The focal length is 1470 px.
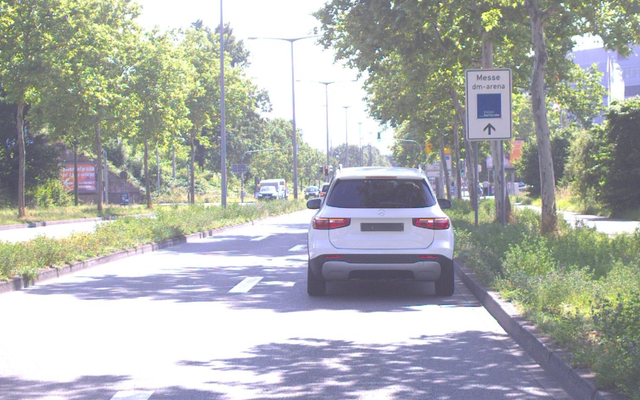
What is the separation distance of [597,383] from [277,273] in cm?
1309

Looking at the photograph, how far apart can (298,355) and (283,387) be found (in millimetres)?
1922

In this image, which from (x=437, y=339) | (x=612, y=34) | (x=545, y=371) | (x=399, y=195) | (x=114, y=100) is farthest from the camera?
(x=114, y=100)

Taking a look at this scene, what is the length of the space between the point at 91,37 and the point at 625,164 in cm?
2208

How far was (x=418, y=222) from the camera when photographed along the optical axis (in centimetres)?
1722

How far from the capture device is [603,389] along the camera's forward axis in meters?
9.27

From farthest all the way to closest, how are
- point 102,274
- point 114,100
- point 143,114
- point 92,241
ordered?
point 143,114
point 114,100
point 92,241
point 102,274

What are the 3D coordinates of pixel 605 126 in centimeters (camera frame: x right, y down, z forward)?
(1193, -305, 6135)

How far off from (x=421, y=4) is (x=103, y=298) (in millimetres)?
21527

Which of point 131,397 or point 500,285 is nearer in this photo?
point 131,397

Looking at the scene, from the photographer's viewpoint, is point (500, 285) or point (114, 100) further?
point (114, 100)

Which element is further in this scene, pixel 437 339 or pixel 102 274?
pixel 102 274

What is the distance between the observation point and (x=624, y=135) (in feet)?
188

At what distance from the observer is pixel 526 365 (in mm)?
11565

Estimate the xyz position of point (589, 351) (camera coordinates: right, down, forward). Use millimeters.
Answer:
(2029, 1136, 11048)

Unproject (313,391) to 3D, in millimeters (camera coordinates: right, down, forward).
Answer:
(-49, 1332, 10286)

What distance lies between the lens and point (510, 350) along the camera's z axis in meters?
12.7

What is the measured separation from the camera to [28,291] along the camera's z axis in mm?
18844

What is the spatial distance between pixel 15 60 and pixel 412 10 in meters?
24.4

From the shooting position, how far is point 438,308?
16291mm

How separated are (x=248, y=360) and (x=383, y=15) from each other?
94.0 ft

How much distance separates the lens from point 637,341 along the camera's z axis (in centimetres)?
885

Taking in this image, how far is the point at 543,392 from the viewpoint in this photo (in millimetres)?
10179
